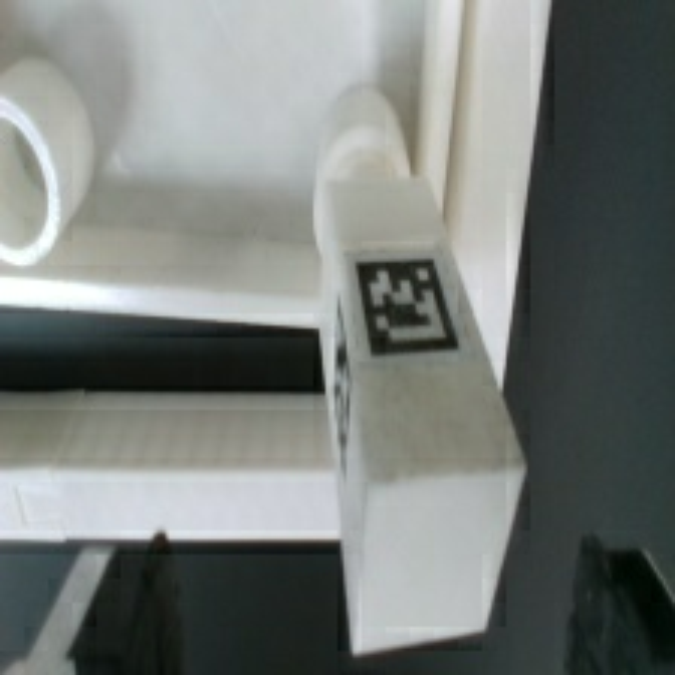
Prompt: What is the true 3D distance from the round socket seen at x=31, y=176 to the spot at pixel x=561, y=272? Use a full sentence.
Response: The spot at pixel x=561, y=272 lies at a distance from the round socket seen at x=31, y=176 of about 8.2 inches.

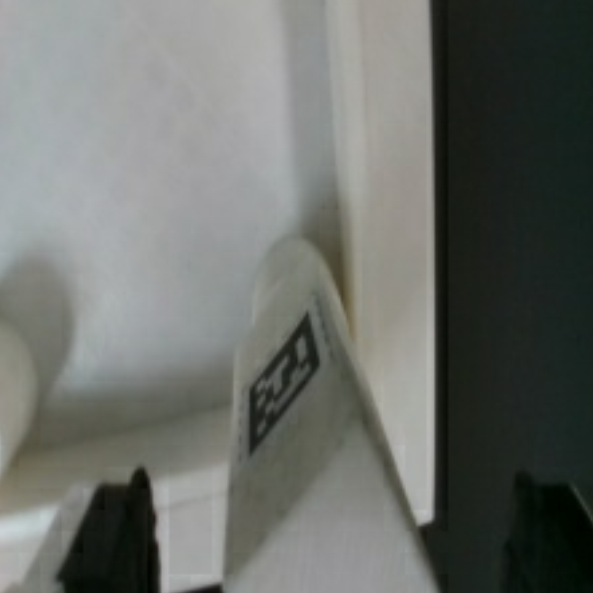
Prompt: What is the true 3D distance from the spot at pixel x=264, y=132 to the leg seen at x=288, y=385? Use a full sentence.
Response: The leg seen at x=288, y=385 lies at a distance from the spot at pixel x=264, y=132 of about 2.8 inches.

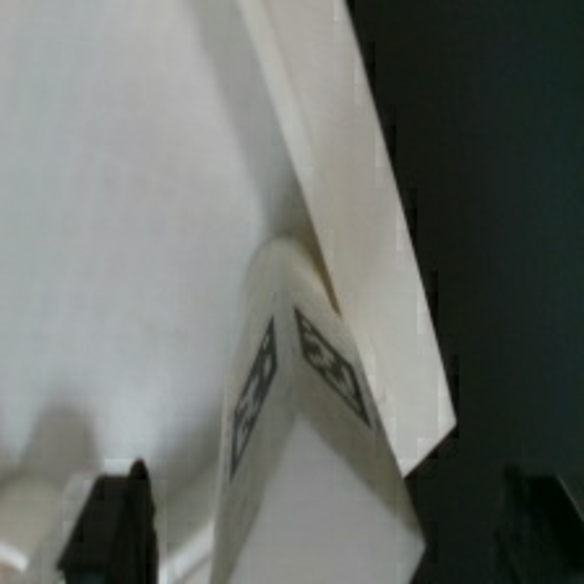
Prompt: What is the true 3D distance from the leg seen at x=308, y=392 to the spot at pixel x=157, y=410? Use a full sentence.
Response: The spot at pixel x=157, y=410 lies at a distance from the leg seen at x=308, y=392 of about 4.2 inches.

